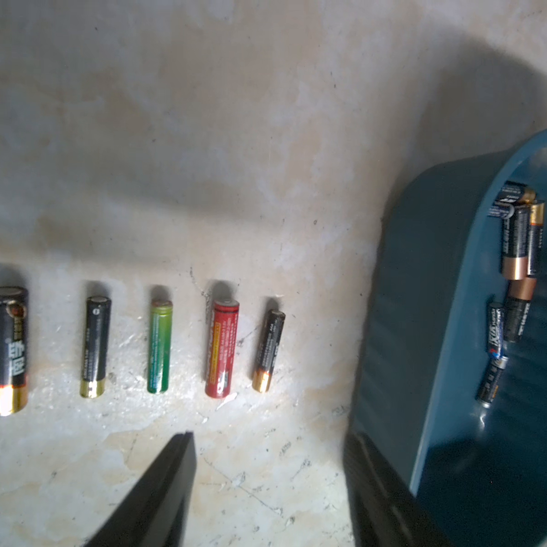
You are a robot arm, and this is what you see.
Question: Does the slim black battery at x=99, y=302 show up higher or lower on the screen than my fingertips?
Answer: higher

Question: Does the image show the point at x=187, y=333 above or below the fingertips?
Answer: above

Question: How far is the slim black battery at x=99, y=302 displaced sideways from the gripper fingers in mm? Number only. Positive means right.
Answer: -77

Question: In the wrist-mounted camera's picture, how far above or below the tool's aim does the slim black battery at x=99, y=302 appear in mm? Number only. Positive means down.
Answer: -18

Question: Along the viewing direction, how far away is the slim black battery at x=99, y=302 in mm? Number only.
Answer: 131

